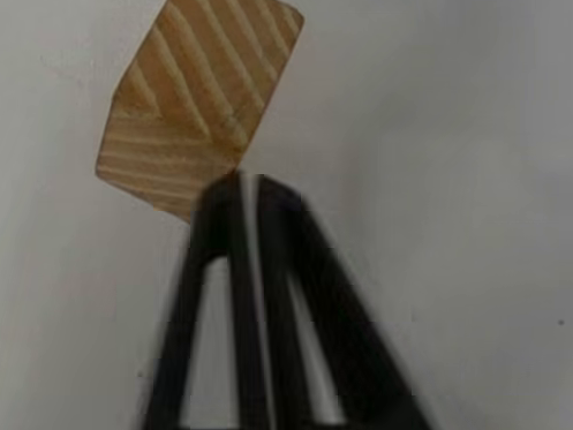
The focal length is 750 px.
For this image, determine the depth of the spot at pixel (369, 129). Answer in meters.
0.15m
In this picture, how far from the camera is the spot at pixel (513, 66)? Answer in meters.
0.15m
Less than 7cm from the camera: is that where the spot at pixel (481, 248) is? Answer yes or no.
no
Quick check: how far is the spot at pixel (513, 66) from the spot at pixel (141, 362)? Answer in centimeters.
10cm
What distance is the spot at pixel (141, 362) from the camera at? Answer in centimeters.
17cm
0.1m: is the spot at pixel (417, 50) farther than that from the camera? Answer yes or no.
yes
